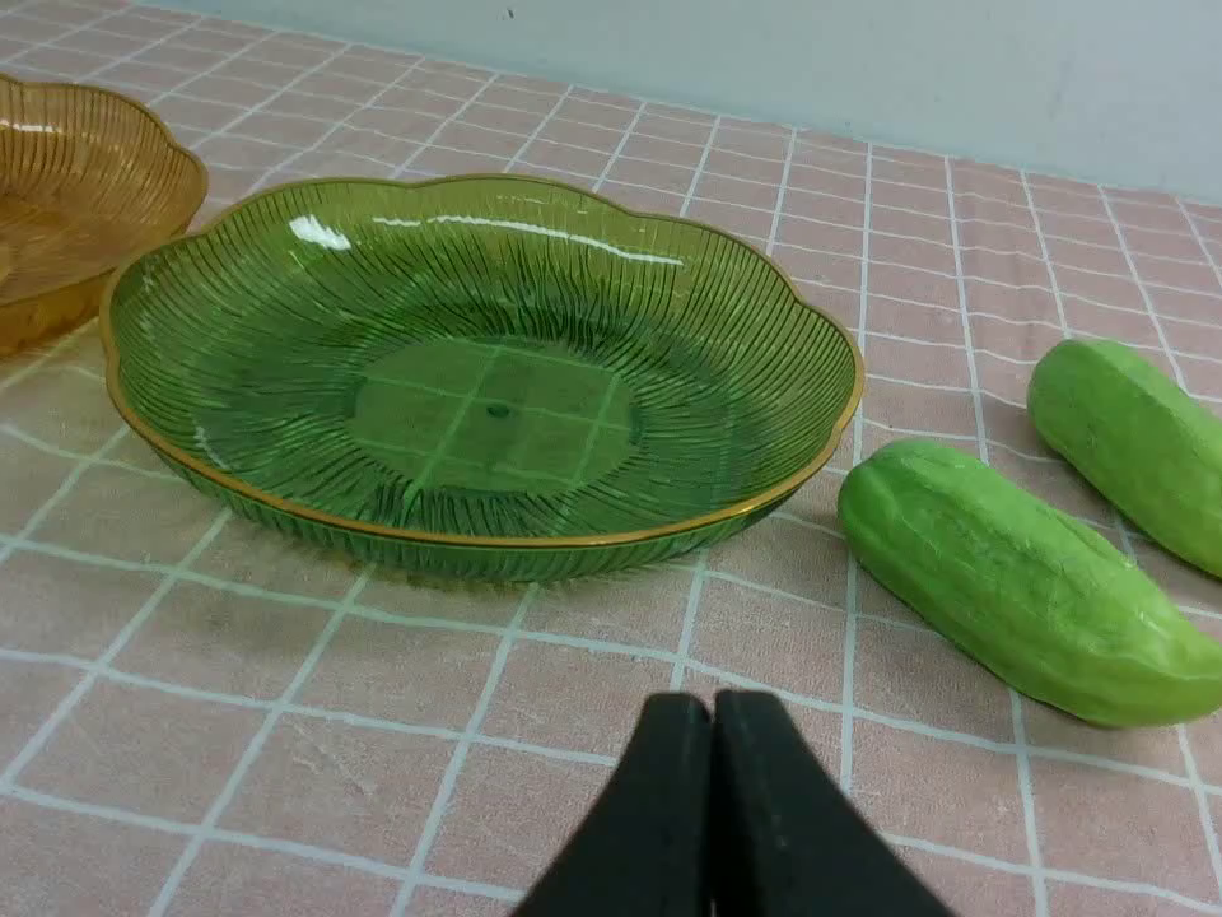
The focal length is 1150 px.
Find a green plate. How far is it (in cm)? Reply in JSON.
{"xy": [447, 549], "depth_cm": 30.9}
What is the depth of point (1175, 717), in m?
0.306
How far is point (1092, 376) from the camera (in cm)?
42.8
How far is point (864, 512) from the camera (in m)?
0.356
